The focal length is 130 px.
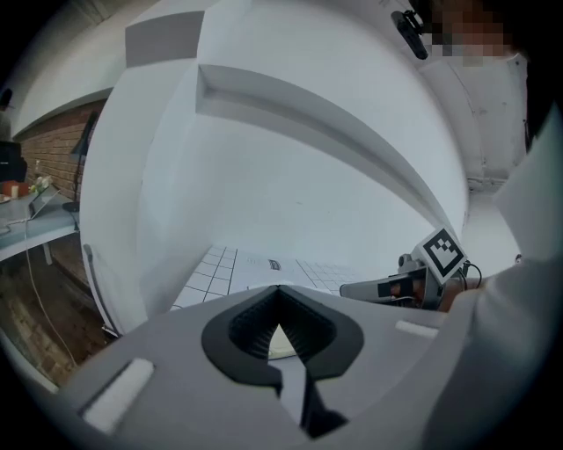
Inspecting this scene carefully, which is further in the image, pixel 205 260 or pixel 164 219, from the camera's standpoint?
pixel 164 219

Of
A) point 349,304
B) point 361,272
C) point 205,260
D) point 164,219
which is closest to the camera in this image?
point 349,304

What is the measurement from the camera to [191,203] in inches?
19.82

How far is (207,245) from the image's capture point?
1.806ft

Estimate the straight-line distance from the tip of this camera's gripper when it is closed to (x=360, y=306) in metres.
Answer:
0.062

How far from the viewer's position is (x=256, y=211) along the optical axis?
1.888 ft

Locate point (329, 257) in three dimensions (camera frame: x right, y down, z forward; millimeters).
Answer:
(285, 195, 718)

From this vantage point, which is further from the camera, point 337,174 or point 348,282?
point 337,174

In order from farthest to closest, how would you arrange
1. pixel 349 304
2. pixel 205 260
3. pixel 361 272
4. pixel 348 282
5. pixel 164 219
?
1. pixel 361 272
2. pixel 348 282
3. pixel 164 219
4. pixel 205 260
5. pixel 349 304

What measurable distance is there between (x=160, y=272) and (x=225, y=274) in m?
0.461

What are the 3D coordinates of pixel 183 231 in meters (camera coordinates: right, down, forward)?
(-0.426, 0.038, 0.515)

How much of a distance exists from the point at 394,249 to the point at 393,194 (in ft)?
1.496

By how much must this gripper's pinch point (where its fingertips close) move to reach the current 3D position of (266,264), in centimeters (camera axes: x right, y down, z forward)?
(-6.2, 11.7, 41.3)

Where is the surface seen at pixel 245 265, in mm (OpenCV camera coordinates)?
(-123, 158, 468)

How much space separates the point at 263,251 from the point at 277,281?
0.212 metres

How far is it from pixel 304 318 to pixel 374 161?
3.098 ft

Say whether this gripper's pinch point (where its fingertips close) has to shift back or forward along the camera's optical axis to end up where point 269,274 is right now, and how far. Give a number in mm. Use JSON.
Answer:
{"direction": "forward", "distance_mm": 347}

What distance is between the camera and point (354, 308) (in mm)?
61

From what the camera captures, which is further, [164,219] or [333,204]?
[333,204]

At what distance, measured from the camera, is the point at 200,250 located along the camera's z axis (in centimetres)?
54.6

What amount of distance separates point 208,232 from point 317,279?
507 millimetres

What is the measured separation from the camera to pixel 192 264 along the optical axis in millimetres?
547

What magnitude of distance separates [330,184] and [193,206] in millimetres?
647

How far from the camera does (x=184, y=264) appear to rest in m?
0.538

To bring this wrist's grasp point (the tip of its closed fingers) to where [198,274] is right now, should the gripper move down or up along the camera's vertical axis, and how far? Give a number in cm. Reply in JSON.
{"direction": "down", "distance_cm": 9.3}

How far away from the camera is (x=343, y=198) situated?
2.188ft

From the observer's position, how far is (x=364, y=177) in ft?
2.227
